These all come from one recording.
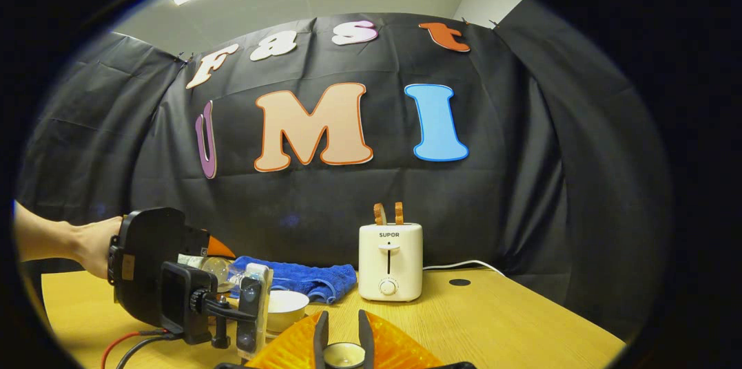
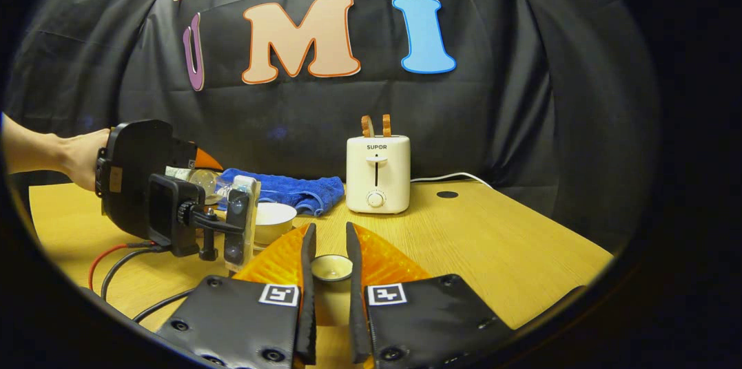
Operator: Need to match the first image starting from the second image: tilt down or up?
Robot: Up
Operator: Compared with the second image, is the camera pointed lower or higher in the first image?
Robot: Higher
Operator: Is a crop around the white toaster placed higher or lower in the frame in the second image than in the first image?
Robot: Higher
